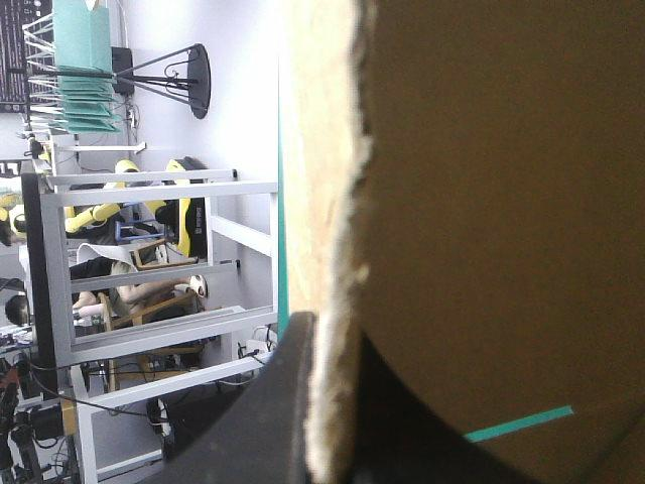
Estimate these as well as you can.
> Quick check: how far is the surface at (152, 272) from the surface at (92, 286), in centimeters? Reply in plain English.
The real-world distance between the surface at (152, 272) and the surface at (92, 286) is approximately 33.0 cm.
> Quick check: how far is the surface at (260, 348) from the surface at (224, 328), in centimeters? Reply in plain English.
The real-world distance between the surface at (260, 348) and the surface at (224, 328) is approximately 31.0 cm.
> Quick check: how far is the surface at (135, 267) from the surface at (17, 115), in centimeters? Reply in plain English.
The real-world distance between the surface at (135, 267) and the surface at (17, 115) is approximately 123.3 cm.
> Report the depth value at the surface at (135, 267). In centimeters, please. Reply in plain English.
Measured from the camera, the surface at (135, 267) is 336.3 cm away.
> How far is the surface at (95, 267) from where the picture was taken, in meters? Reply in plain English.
The surface at (95, 267) is at a depth of 3.329 m.
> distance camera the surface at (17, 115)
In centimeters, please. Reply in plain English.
The z-distance from the camera to the surface at (17, 115) is 325.5 cm.
